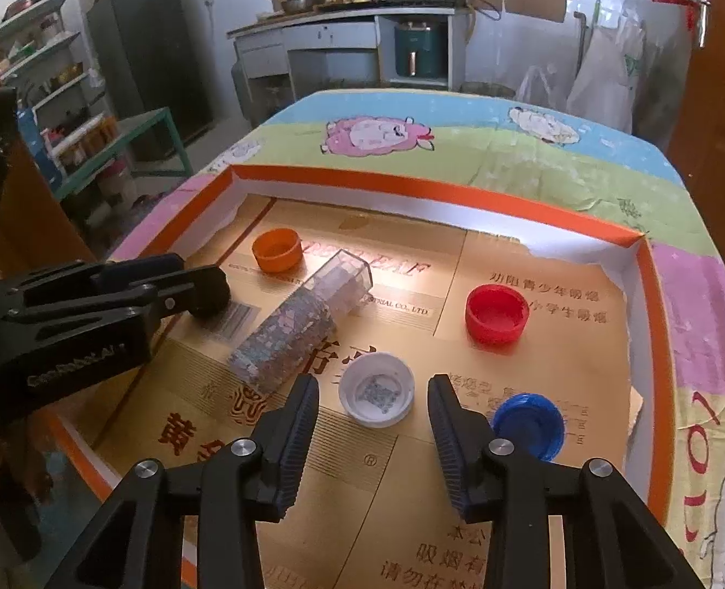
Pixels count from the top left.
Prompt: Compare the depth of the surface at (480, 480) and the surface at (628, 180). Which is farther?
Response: the surface at (628, 180)

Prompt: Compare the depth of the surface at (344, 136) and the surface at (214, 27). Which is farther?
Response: the surface at (214, 27)

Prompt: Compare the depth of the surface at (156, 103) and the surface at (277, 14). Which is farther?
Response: the surface at (156, 103)

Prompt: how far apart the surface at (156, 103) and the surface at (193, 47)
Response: 0.58 m

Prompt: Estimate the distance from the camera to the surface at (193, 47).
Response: 1.85 m

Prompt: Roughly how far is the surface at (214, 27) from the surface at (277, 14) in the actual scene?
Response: 1.01 m

